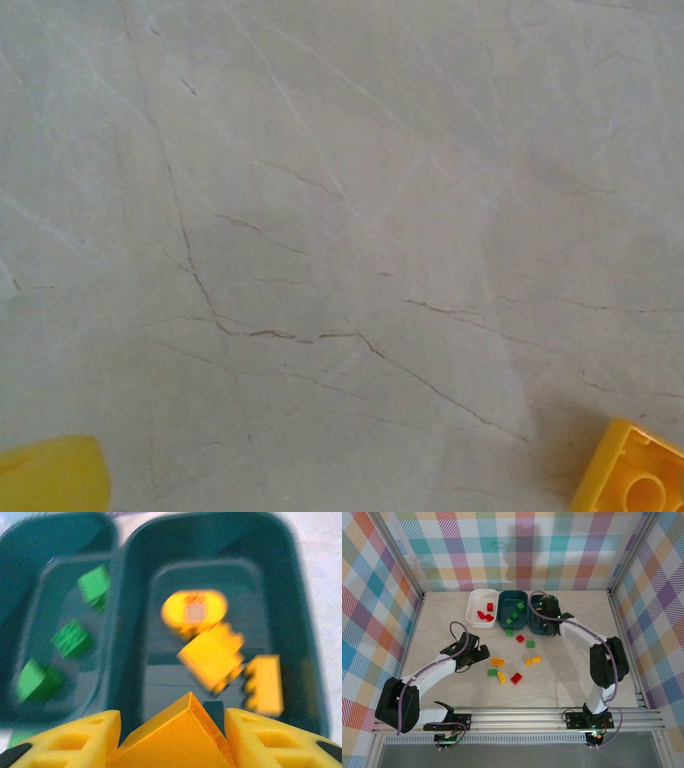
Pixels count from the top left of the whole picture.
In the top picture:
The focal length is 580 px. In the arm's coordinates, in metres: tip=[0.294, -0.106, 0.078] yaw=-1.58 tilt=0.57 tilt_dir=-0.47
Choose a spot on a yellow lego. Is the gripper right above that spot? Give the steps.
Yellow lego: pixel (638, 493)
Spot straight below the gripper: (329, 393)
Offset right in the image ≈ 0.078 m
Offset up in the image ≈ -0.027 m
Image right, in the arm's axes = (cos(yaw), sin(yaw)) = (cos(-1.58), sin(-1.58)) = (-0.009, -1.000)
Image up, in the arm's axes = (-sin(yaw), cos(yaw)) = (1.000, -0.009)
Move = offset right × image right + offset up × image up = 0.078 × (-0.009, -1.000) + (-0.027) × (1.000, -0.009) = (-0.028, -0.078) m
New position = tip + move = (0.294, -0.106) + (-0.028, -0.078) = (0.266, -0.184) m
Distance to move = √((-0.028)² + (-0.078)²) = 0.083 m
Lined up (within 0.02 m)? 0.083 ≥ 0.02, so no
